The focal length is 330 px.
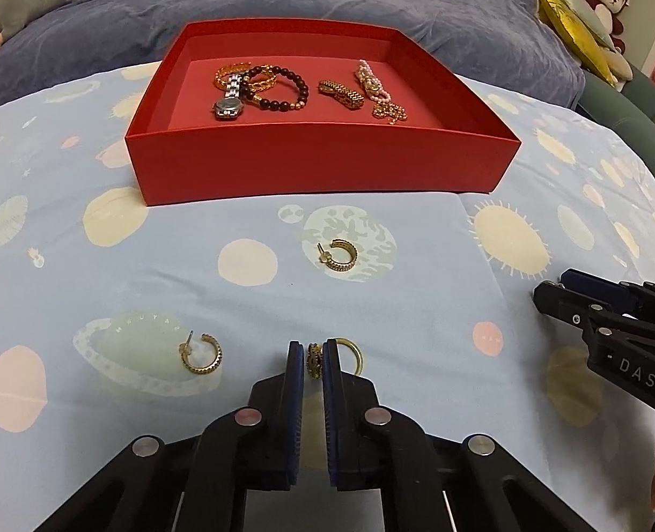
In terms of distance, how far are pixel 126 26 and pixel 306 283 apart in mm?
804

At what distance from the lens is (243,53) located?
30.6cm

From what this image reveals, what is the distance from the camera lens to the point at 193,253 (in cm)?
15.9

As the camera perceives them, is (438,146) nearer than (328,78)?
Yes

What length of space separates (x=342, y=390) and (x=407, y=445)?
3.0 cm

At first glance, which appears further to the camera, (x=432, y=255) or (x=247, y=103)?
(x=247, y=103)

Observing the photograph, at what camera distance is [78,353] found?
117 millimetres

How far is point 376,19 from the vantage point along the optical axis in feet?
2.118

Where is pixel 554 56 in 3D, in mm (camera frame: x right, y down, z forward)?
(832, -759, 813)

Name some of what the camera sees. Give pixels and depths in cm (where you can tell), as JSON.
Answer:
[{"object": "gold ring", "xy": [352, 354]}, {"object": "red box", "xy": [314, 162], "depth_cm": 17.5}]

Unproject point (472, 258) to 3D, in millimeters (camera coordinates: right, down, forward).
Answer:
(88, -5, 187)

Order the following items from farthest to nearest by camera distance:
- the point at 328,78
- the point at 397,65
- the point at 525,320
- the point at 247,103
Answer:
the point at 397,65 > the point at 328,78 > the point at 247,103 > the point at 525,320

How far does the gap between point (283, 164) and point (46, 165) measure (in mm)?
196

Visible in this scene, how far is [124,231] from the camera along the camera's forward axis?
0.160 meters

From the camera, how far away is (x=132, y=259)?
0.494 feet

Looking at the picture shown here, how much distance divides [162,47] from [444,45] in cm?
71.2

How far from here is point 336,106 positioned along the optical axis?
0.264 meters

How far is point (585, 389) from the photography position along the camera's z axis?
14.4 cm
